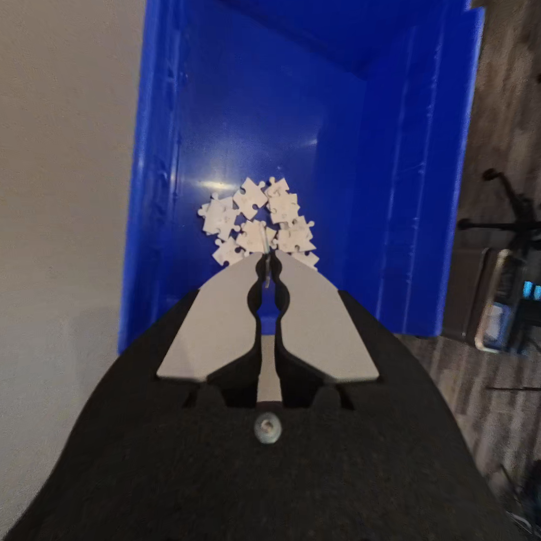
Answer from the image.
From this vantage point, how far off is the blue bin at (395, 175)? (Unit: cm)

21 cm.

From this vantage point, how far off is point (295, 309)? (Unit: cm)

9 cm.

From this vantage point, how far off is point (48, 218)? (Unit: cm)

16 cm.

From this vantage point, how far off is point (361, 10)? (Unit: cm)

20 cm.

From this vantage point, how far off is point (66, 465)? (Unit: cm)

5 cm.

From this vantage point, how far off is point (490, 177)? (Unit: cm)

143 cm.

